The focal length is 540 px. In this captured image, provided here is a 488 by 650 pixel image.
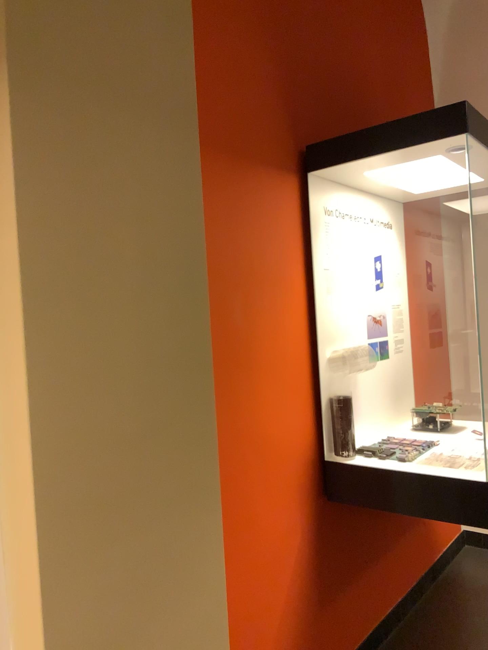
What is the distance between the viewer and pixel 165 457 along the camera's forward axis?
1.30 metres

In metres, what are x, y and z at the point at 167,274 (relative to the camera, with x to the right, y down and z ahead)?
(-0.18, -0.11, 1.32)

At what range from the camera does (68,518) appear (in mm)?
1086

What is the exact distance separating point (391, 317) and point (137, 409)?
1.66 metres

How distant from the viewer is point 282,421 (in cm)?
189

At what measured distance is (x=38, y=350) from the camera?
3.44ft

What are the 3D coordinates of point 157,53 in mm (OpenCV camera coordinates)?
(-209, -649, 1335)

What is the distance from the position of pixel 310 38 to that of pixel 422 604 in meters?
2.59

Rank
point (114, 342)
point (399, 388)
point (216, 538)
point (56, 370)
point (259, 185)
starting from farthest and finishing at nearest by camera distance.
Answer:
point (399, 388), point (259, 185), point (216, 538), point (114, 342), point (56, 370)

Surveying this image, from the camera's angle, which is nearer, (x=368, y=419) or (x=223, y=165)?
(x=223, y=165)

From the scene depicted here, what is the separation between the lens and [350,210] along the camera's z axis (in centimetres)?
233

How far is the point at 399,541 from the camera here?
8.66 feet

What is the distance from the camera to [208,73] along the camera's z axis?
166cm

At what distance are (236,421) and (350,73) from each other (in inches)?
66.0

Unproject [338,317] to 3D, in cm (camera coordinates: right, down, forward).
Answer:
(38, 0, 219)

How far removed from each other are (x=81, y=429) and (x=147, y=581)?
0.41 m

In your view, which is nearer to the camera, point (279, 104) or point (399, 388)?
point (279, 104)

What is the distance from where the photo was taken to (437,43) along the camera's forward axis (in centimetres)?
323

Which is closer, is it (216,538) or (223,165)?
(216,538)

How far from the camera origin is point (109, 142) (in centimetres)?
121

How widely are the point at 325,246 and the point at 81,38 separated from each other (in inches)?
48.2

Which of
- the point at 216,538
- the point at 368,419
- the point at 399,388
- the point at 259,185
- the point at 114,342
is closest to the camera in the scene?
the point at 114,342

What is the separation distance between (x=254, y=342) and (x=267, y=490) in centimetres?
49
